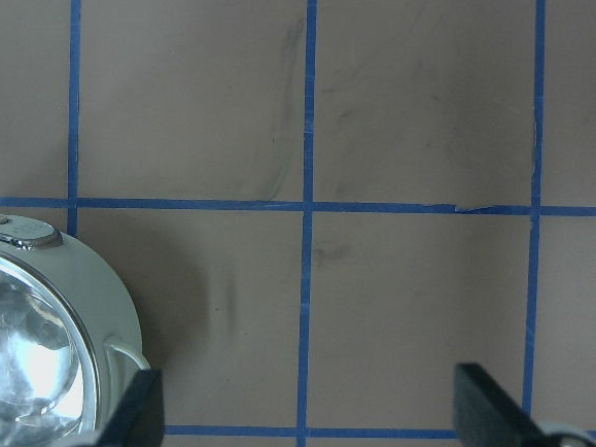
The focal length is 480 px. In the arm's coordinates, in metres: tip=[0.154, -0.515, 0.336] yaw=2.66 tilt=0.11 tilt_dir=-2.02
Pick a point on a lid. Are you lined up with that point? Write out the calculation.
Lid: pixel (11, 343)
Where the gripper would land: (283, 262)
Error right in the image: about -0.258 m
Error up in the image: about -0.067 m
Image right, in the arm's axes = (cos(yaw), sin(yaw)) = (cos(2.66), sin(2.66)) = (-0.886, 0.463)
Image up, in the arm's axes = (-sin(yaw), cos(yaw)) = (-0.463, -0.886)
Move = error right * image right + error up * image up = -0.258 * (-0.886, 0.463) + (-0.067) * (-0.463, -0.886) = (0.260, -0.060) m
Goal = tip + move = (0.154, -0.515) + (0.260, -0.060) = (0.414, -0.575) m
Distance to move = sqrt(0.260^2 + (-0.060)^2) = 0.267 m
Lined up (within 0.02 m)? 0.267 >= 0.02, so no
